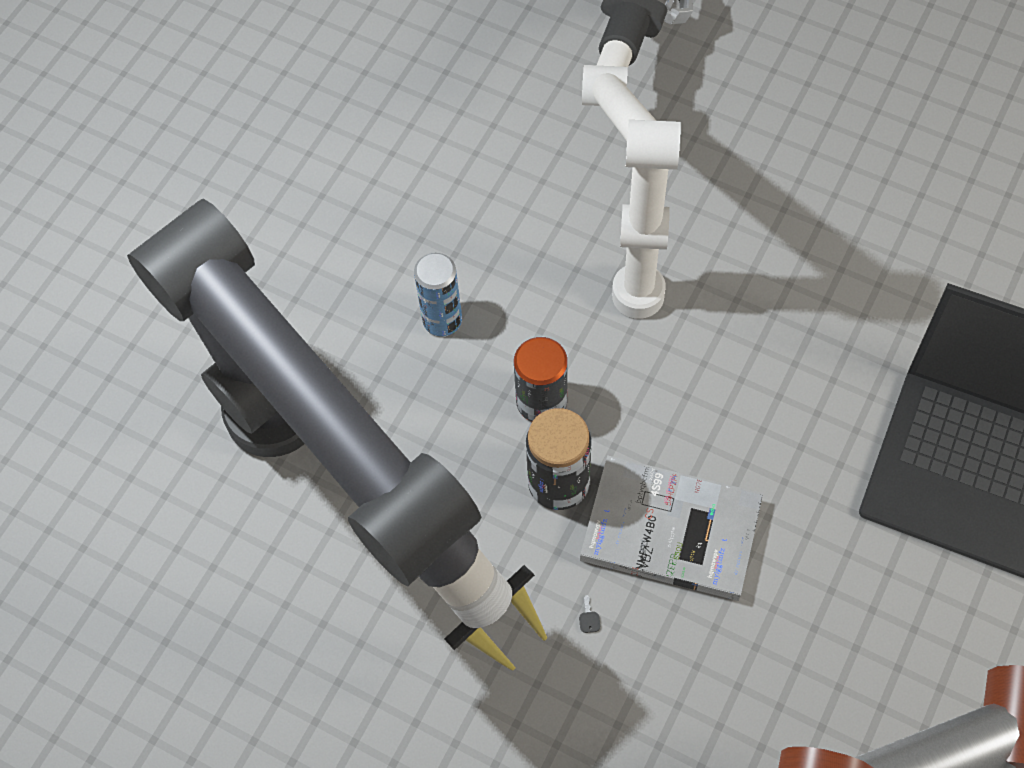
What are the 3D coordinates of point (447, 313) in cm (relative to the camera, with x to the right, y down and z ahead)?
(-8.3, -9.1, 190.7)

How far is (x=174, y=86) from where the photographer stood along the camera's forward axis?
2.157 metres

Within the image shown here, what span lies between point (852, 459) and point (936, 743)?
0.524 meters

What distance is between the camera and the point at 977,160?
206.0cm

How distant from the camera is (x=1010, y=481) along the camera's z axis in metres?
1.836

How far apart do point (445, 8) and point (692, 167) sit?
45.5 cm

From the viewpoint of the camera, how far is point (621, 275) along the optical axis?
1.956 metres

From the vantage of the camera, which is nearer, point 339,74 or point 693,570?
point 693,570

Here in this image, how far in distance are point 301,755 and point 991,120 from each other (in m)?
1.273

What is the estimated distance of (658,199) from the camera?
1.726m

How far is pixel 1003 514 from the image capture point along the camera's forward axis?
1.818 m

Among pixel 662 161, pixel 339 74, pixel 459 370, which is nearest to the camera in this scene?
pixel 662 161

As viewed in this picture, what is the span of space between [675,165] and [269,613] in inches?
28.49

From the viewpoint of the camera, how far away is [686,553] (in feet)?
5.896

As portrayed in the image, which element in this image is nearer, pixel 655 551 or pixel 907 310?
pixel 655 551

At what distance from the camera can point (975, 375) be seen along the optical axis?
1.853 meters

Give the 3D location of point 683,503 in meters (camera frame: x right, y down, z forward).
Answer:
(0.211, 0.147, 1.825)
